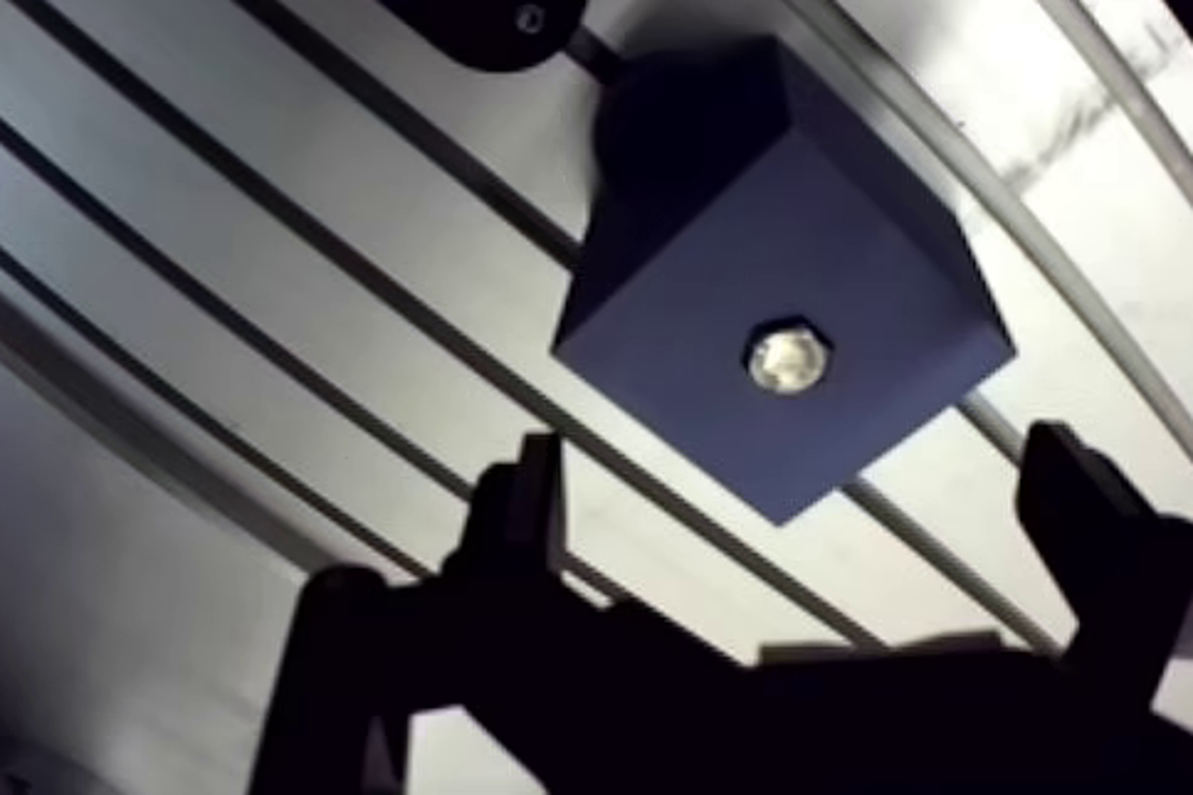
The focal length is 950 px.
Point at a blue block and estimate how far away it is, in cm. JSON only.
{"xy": [764, 218], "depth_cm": 18.7}
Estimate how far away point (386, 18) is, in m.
0.241
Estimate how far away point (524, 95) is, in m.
0.251
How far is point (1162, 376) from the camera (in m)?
0.278
